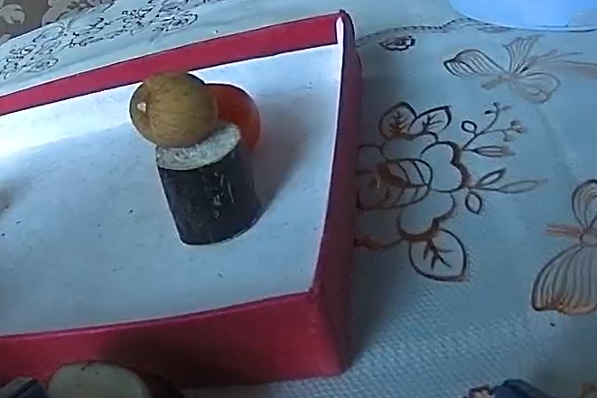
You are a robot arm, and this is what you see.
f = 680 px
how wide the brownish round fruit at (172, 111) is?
3.0 cm

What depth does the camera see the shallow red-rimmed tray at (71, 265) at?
26.3 cm

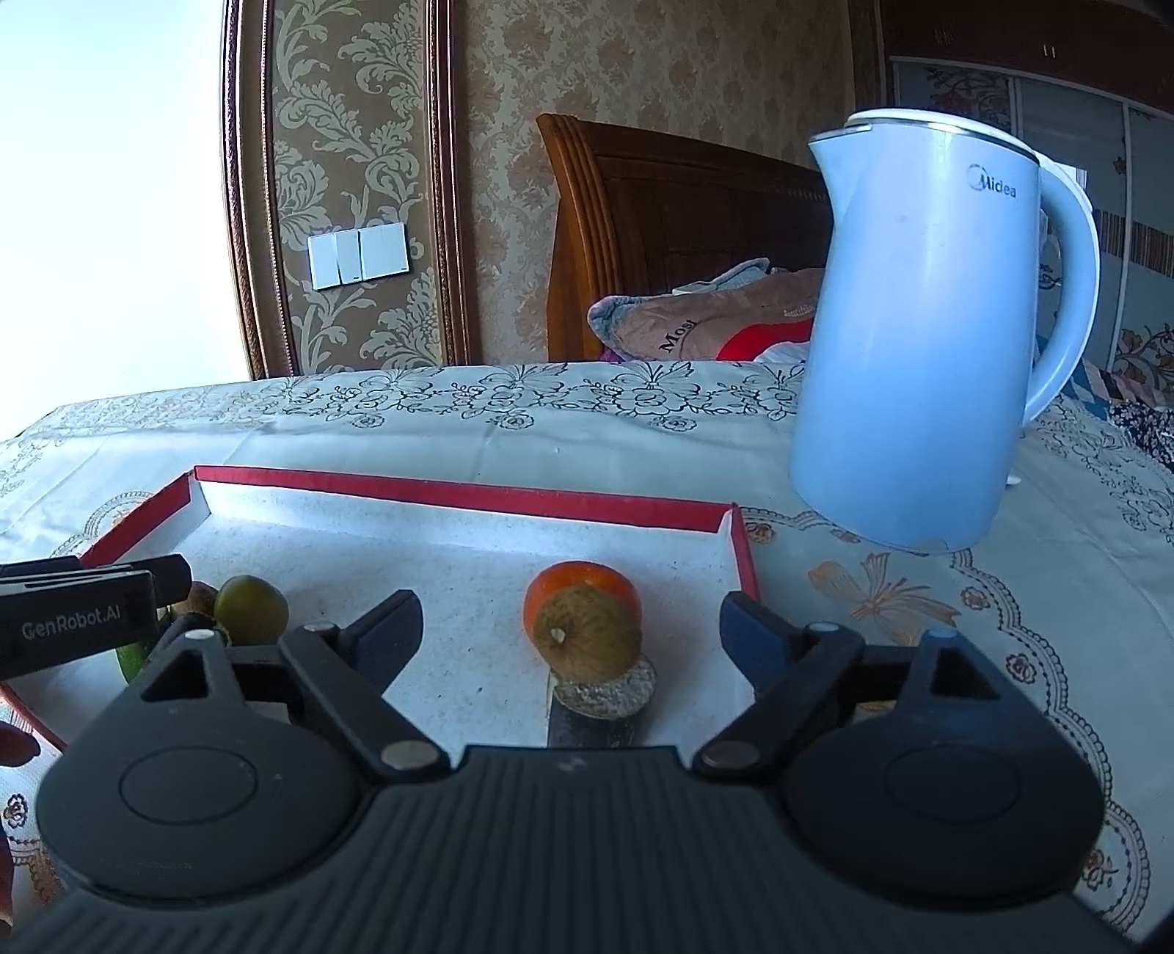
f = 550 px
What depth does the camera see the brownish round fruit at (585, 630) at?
14.1 cm

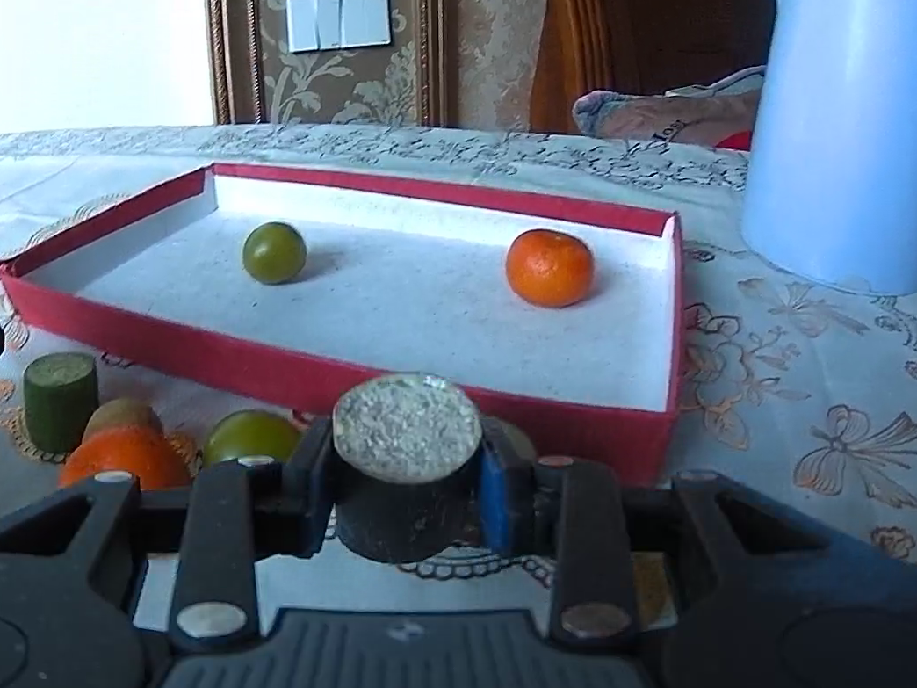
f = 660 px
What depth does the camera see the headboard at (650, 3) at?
122.3 cm

